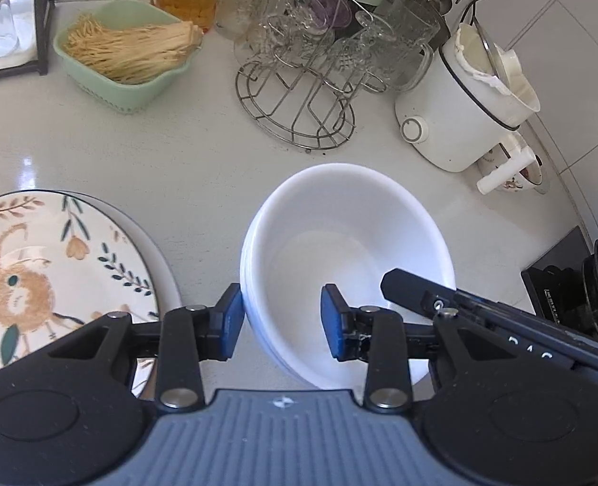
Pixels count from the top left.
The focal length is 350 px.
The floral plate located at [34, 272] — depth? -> It's 20.8 cm away.
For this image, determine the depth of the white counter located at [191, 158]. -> It's about 33.9 cm away.
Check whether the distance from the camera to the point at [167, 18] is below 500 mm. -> Yep.
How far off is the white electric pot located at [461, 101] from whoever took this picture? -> Roughly 41.4 cm from the viewpoint.
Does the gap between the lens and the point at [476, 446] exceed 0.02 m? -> Yep.
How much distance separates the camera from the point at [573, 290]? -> 57.1 cm.
